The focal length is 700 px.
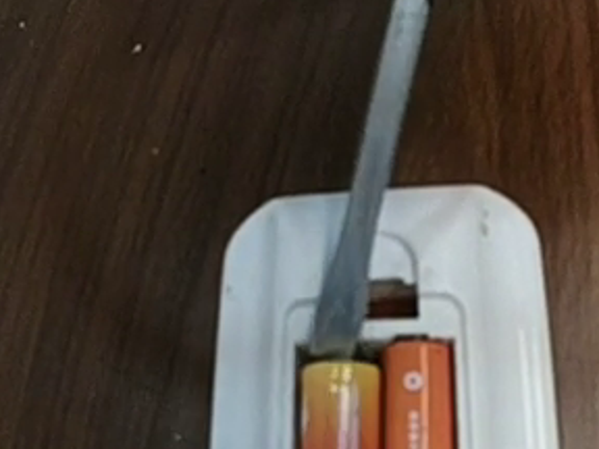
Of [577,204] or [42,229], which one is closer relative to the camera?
[577,204]

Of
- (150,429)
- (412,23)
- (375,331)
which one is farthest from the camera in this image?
(150,429)

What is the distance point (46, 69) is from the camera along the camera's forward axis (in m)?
0.16

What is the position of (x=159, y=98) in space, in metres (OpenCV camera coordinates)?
(-0.030, -0.027, 0.148)

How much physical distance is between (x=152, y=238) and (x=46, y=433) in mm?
42

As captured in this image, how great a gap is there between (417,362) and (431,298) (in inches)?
0.40

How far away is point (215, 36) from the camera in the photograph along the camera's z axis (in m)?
0.15

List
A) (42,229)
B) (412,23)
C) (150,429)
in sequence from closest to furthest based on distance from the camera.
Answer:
(412,23), (150,429), (42,229)

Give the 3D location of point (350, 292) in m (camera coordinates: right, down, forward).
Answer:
(0.007, 0.009, 0.095)

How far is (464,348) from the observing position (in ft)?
0.30

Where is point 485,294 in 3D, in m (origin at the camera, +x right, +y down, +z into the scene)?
(0.026, 0.009, 0.095)

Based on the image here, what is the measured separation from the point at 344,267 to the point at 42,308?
69mm

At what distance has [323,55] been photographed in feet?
0.47

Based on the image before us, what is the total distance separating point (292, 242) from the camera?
4.18 inches

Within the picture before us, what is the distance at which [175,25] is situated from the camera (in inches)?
6.18

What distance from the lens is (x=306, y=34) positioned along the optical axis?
0.15 metres

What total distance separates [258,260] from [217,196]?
31 millimetres

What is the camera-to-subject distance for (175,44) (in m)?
0.15

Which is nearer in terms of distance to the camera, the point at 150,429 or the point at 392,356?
the point at 392,356

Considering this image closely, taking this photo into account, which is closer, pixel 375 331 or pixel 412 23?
pixel 412 23

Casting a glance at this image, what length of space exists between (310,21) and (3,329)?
0.295 ft

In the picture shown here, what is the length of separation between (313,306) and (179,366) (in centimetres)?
3.3

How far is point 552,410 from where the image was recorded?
86mm
